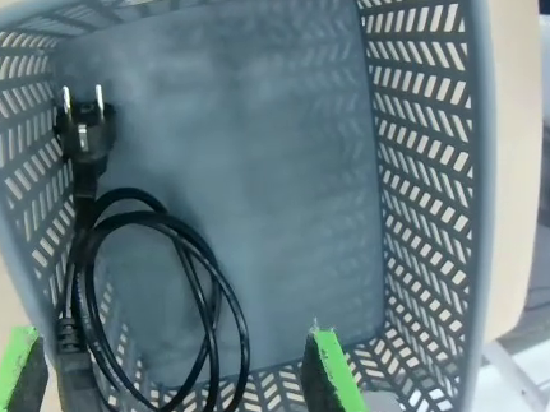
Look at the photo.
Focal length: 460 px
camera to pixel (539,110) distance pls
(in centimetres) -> Maybe 34.8 centimetres.
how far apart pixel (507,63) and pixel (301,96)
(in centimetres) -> I get 17.4 centimetres.
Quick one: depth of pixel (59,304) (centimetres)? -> Its depth is about 20.8 centimetres.
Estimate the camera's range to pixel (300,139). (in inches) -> 12.2 inches or so.
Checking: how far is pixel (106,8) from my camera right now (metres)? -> Somewhere near 0.185 metres.
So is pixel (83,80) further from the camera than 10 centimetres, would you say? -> yes
